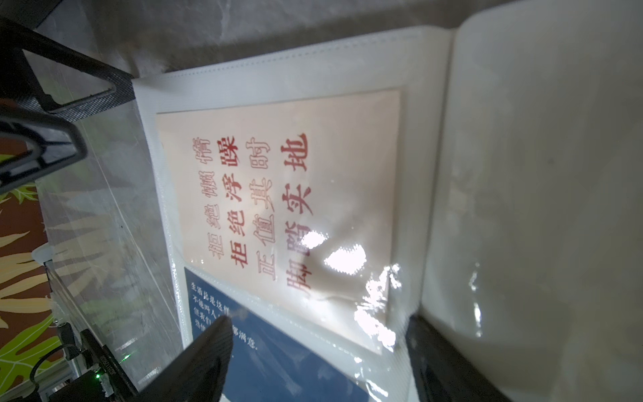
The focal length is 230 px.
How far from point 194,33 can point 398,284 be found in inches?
5.25

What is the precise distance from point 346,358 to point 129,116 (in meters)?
0.187

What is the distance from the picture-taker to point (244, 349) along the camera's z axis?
0.141m

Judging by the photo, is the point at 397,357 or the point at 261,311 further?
the point at 261,311

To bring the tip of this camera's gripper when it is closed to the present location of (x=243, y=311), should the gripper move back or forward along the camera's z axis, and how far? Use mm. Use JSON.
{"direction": "forward", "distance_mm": 34}

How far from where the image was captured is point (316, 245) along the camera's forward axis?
0.092 m

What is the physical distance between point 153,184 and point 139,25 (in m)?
0.087

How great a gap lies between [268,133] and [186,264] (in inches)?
4.33

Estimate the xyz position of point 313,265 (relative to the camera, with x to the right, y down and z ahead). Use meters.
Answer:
(-0.003, 0.026, 0.095)

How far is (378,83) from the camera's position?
0.069 metres

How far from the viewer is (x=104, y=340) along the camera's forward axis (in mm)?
355

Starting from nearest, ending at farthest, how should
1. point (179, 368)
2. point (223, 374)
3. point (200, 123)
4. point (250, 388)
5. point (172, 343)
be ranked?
point (179, 368)
point (223, 374)
point (200, 123)
point (250, 388)
point (172, 343)

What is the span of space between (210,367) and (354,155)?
84mm

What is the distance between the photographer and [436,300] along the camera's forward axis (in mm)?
75

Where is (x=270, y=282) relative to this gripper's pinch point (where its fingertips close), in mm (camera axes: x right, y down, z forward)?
(-25, -13, 16)

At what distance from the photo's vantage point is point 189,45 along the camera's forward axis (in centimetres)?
10.7

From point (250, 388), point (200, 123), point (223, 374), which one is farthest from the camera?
point (250, 388)

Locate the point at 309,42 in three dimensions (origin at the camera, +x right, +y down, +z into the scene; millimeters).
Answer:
(-4, -52, 80)

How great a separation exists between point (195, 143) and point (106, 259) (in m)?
0.238

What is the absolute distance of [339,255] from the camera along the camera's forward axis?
0.288ft

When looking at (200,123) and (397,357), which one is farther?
(200,123)

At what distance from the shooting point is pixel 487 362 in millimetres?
71

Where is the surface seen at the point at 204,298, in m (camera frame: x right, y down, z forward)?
(-0.075, 0.060, 0.147)

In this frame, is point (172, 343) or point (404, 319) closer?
point (404, 319)

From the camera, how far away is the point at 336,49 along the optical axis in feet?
0.239

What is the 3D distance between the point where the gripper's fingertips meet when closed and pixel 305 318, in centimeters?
1.4

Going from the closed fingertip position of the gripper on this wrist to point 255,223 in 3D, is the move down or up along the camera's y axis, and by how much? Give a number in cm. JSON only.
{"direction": "up", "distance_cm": 4.0}
